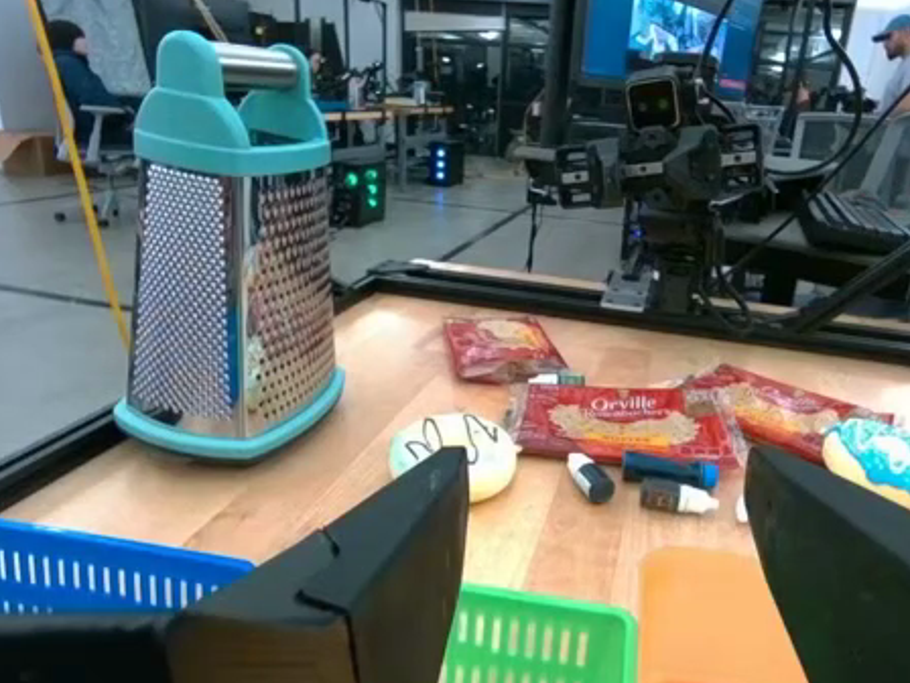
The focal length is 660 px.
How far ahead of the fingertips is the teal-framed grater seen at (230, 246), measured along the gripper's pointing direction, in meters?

0.284 meters

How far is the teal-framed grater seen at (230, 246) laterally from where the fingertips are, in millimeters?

left by 196 millimeters

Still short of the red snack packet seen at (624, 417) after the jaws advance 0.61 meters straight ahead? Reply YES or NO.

NO

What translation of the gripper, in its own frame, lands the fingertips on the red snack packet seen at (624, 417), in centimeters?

right by 5.0 centimeters; down by 16.7 centimeters; forward by 37.2 centimeters

